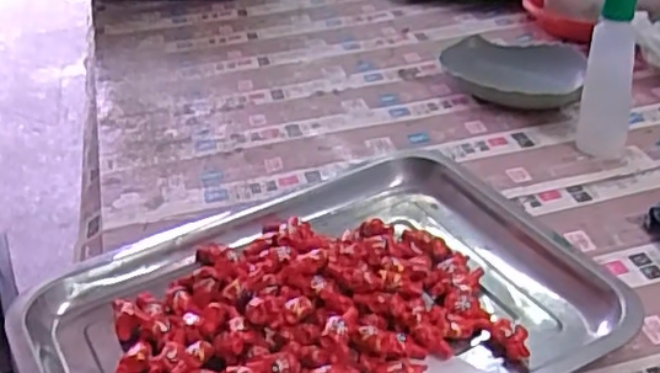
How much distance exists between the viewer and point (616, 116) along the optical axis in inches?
25.48

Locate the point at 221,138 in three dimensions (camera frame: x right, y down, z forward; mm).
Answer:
(-104, -45, 748)

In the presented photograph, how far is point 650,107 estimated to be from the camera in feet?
2.324

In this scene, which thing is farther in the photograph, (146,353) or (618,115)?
(618,115)

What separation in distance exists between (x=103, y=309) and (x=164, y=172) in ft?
0.643

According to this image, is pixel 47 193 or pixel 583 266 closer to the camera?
pixel 583 266

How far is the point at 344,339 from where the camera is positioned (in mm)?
454

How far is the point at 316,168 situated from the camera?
2.215 feet

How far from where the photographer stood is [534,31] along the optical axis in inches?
35.29

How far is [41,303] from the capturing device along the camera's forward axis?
51.7 cm

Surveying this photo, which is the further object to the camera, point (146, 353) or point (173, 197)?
point (173, 197)

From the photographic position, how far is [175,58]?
937mm

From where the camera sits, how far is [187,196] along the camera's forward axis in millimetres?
656

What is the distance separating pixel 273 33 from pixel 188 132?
0.861ft

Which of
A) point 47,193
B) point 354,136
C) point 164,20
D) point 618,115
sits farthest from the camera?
point 47,193

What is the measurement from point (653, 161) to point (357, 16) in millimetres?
482

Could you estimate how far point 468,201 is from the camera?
0.585 meters

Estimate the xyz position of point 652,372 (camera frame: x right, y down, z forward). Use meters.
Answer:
(0.191, 0.110, 0.452)

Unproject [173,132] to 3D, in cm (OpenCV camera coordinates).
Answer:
(-15.4, -5.2, 76.9)

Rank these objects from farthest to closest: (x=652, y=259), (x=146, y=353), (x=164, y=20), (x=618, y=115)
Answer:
1. (x=164, y=20)
2. (x=618, y=115)
3. (x=652, y=259)
4. (x=146, y=353)

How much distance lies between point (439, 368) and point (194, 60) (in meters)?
0.579

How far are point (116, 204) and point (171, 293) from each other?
16.7cm

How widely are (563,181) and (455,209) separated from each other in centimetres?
9.8
